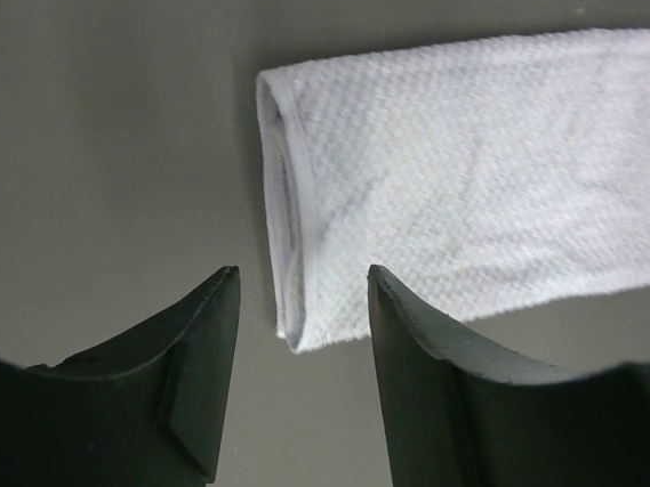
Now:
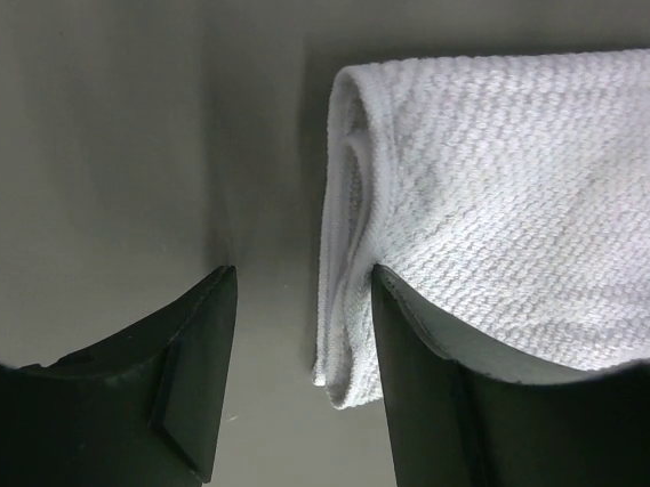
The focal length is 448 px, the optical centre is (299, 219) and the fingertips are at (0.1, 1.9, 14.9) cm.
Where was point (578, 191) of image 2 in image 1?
[470, 152]
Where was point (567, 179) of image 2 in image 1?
[457, 142]
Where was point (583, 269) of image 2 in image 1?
[489, 219]
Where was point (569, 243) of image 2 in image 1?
[473, 197]
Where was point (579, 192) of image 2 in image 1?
[472, 153]
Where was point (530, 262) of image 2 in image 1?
[444, 216]
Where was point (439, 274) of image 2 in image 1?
[372, 234]
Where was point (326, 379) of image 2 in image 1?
[285, 329]
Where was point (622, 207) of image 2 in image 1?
[511, 163]
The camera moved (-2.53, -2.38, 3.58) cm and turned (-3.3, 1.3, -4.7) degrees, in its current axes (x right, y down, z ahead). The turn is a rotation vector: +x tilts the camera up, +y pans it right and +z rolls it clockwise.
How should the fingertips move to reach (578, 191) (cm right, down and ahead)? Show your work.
In image 1: (470, 152)
Lens distortion: small
Corrected for the turn = (470, 152) rotated by (3.3, -1.3, 4.7) degrees = (466, 140)
Disparity in x = 466 - 578 = -112 px
Pixels from centre = 466 - 299 = 167 px
Depth = (focal length · move right - pixels from centre · move ahead) / disparity = (448 · (-2.53) - 167 · 3.58) / (-112) = (-1133.44 - 597.86) / (-112) = -1731.3 / (-112) = 15.5 cm
Right of the camera = (x - centre x) · depth / focal length = (578 - 299) · 15.5 / 448 = 9.7 cm
Down from the camera = (y - centre y) · depth / focal length = (191 - 219) · 15.5 / 448 = -1.0 cm
From the fingertips = (right, down, depth) - fingertips = (9.7, -1.0, 15.5) - (0.1, 1.9, 14.9) = (9.6, -2.9, 0.6) cm
Between the fingers? no
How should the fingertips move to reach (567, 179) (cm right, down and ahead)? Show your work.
In image 1: (457, 142)
Lens distortion: small
Corrected for the turn = (457, 142) rotated by (3.3, -1.3, 4.7) degrees = (454, 129)
Disparity in x = 454 - 567 = -113 px
Pixels from centre = 454 - 299 = 155 px
Depth = (focal length · move right - pixels from centre · move ahead) / disparity = (448 · (-2.53) - 155 · 3.58) / (-113) = (-1133.44 - 554.9) / (-113) = -1688.34 / (-113) = 14.9 cm
Right of the camera = (x - centre x) · depth / focal length = (567 - 299) · 14.9 / 448 = 8.9 cm
Down from the camera = (y - centre y) · depth / focal length = (179 - 219) · 14.9 / 448 = -1.3 cm
From the fingertips = (right, down, depth) - fingertips = (8.9, -1.3, 14.9) - (0.1, 1.9, 14.9) = (8.8, -3.2, 0.0) cm
Between the fingers? no
